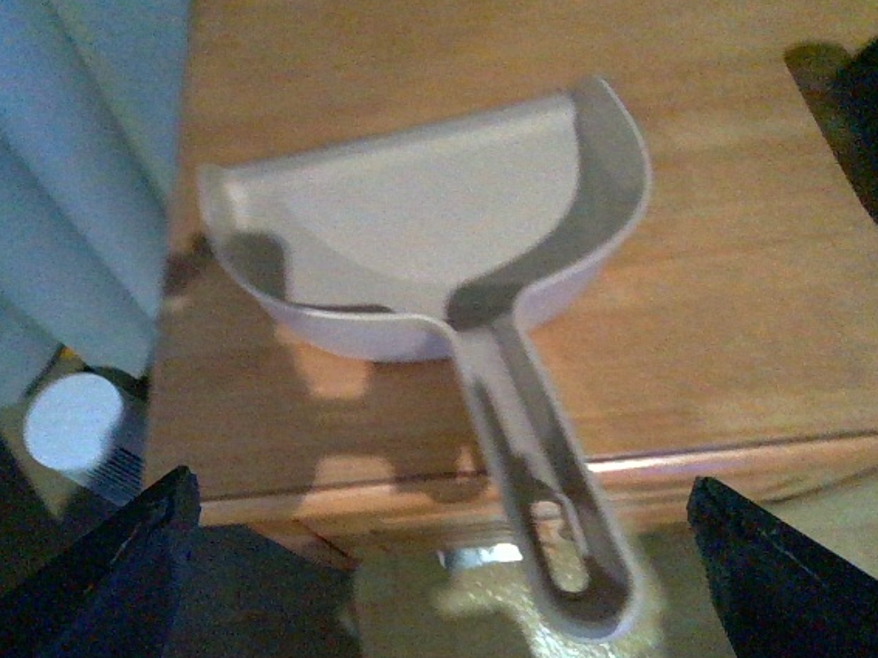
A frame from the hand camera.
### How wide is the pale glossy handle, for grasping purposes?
31 mm

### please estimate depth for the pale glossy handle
247 mm

